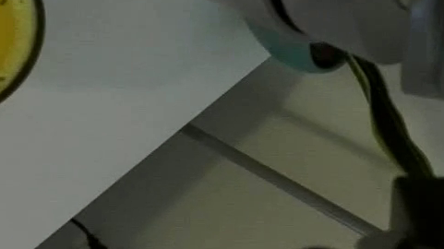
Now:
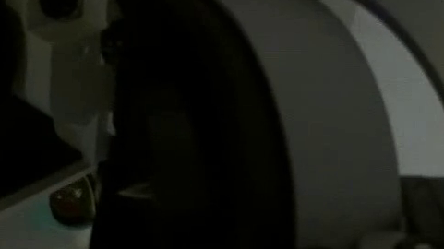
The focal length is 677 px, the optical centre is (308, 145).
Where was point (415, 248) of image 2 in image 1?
on the gripper
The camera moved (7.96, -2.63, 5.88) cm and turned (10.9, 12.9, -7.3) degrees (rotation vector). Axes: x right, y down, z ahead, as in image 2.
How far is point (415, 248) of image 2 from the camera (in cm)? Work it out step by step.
Same point in image 1: it moves with the camera, so can't triangulate
Estimated depth ≈ 12.8 cm
